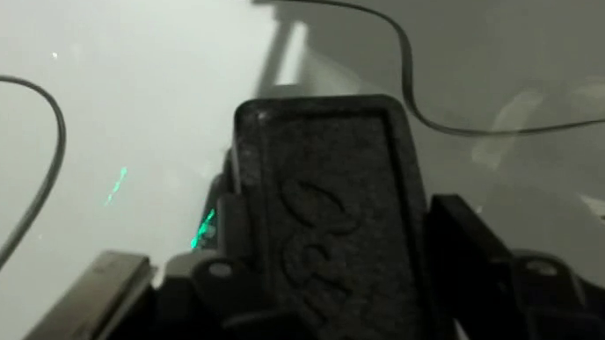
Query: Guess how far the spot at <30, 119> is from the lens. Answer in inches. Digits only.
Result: 8.0
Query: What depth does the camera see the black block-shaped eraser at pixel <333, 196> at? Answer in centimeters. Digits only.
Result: 16.2
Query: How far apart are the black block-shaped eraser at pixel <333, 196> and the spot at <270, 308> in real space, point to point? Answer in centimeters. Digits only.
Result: 6.2
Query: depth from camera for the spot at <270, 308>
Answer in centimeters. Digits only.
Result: 10.4
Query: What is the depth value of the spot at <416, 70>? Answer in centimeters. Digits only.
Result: 24.9
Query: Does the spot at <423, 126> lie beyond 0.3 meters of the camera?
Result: No.
